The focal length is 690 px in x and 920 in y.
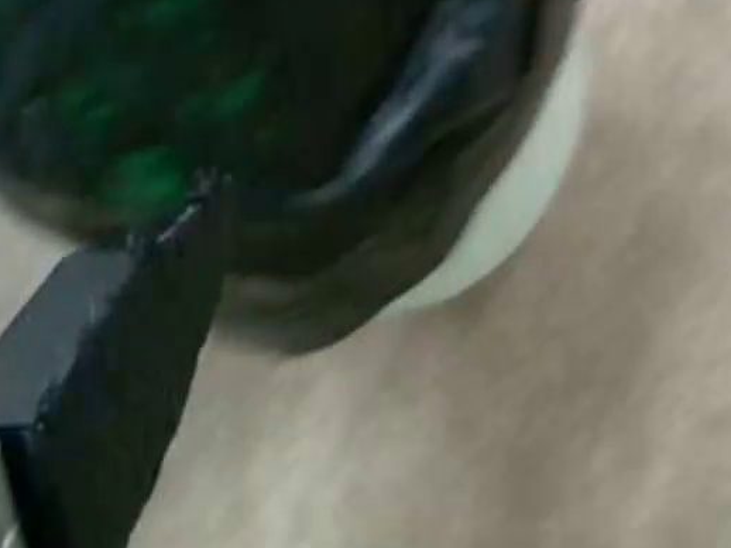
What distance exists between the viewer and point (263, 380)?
474 mm

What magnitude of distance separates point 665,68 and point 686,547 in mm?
265

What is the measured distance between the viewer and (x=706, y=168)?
0.434 m

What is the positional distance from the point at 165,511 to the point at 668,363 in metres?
0.314

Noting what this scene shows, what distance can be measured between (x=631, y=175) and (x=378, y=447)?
217 mm

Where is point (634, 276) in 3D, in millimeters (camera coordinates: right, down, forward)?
(172, 1, 419)

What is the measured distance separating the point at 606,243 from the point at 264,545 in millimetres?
253

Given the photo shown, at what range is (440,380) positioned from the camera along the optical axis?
0.433 metres

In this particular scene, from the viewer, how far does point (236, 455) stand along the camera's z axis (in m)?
0.456

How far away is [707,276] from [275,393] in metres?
0.282

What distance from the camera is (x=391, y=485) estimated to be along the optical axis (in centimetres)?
41.4

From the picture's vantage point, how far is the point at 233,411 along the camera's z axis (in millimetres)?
471

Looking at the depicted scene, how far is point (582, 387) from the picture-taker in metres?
0.400

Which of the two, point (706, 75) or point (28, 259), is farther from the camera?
point (28, 259)

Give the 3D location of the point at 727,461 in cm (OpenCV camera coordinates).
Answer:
(19.8, 7.8, 35.6)

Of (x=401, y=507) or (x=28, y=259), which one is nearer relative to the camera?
(x=401, y=507)

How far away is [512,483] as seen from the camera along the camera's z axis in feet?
1.284

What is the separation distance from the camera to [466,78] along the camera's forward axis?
17.8cm

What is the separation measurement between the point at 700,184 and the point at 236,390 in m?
0.326

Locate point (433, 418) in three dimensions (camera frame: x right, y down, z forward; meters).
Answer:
(0.043, 0.066, 0.423)

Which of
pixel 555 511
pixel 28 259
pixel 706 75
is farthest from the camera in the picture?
pixel 28 259

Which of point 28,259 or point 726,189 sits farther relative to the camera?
point 28,259

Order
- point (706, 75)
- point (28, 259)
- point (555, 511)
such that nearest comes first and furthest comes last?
point (555, 511) < point (706, 75) < point (28, 259)
